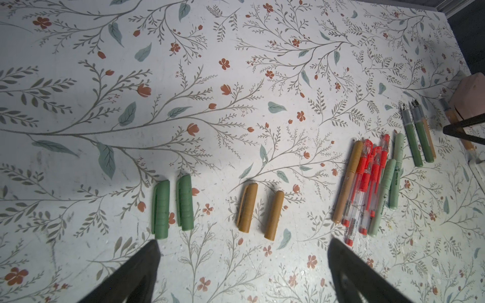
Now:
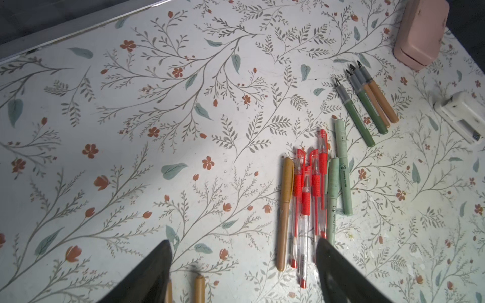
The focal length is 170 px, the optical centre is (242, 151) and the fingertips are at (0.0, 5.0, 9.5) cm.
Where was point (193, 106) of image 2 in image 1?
[300, 71]
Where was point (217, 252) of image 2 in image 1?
[292, 185]
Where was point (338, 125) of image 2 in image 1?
[399, 137]
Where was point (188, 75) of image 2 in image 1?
[302, 49]
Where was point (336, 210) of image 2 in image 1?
[385, 200]
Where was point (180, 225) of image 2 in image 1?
[271, 149]
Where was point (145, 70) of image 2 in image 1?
[274, 30]
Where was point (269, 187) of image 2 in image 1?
[339, 157]
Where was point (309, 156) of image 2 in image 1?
[373, 149]
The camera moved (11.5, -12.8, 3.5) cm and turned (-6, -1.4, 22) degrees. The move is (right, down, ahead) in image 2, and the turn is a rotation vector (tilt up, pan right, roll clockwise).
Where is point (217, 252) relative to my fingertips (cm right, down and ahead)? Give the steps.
Same point in image 1: (292, 185)
Lens distortion: small
Corrected for the turn = (292, 185) rotated by (6, 1.4, -22) degrees = (302, 146)
Shift in y = 146 - 252 = -106 px
Pixels from centre = 146 - 151 = -5 px
Depth = (focal length · move down - pixels from centre · move ahead) / shift = (170 · (-12.8) - (-5) · 3.5) / (-106) = (-2176 - (-17.5)) / (-106) = -2158.5 / (-106) = 20.4 cm
Right of the camera ≈ -2.9 cm
Down from the camera ≈ 11.4 cm
From the fingertips = (right, down, depth) - fingertips = (-2.9, 11.4, 20.4) - (0.0, 5.0, 9.5) = (-2.9, 6.4, 10.9) cm
Would the fingertips close on that exact spot? no
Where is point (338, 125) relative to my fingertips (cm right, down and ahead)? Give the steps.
Same point in image 1: (399, 137)
Lens distortion: small
Corrected for the turn = (399, 137) rotated by (6, 1.4, -22) degrees = (391, 56)
Shift in y = 56 - 125 = -69 px
Pixels from centre = 56 - 151 = -95 px
Depth = (focal length · move down - pixels from centre · move ahead) / shift = (170 · (-12.8) - (-95) · 3.5) / (-69) = (-2176 - (-332.5)) / (-69) = -1843.5 / (-69) = 26.7 cm
Right of the camera ≈ 15.1 cm
Down from the camera ≈ -3.8 cm
From the fingertips = (right, down, depth) - fingertips = (15.1, -3.8, 26.7) - (0.0, 5.0, 9.5) = (15.1, -8.8, 17.2) cm
Would the fingertips close on that exact spot? no
